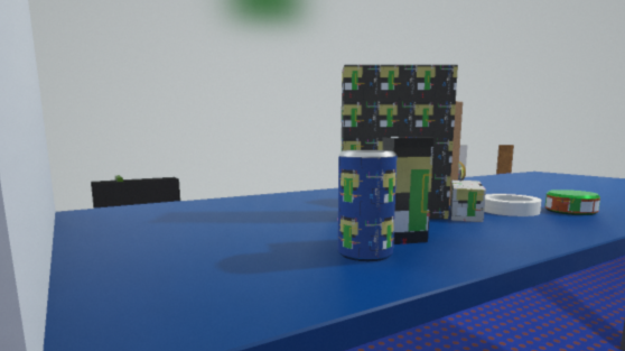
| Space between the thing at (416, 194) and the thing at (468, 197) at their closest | 132 millimetres |
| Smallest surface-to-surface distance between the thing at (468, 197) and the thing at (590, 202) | 124 millimetres |
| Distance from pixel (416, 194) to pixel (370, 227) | 109 millimetres |
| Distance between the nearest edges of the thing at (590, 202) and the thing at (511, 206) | 19 millimetres |
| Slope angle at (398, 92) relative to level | 90° |
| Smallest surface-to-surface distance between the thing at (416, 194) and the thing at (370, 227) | 22 millimetres |
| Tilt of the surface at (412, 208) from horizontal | 90° |
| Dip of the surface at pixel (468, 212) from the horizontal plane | 90° |
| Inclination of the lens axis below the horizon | 6° |
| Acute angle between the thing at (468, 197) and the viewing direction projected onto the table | 18° |
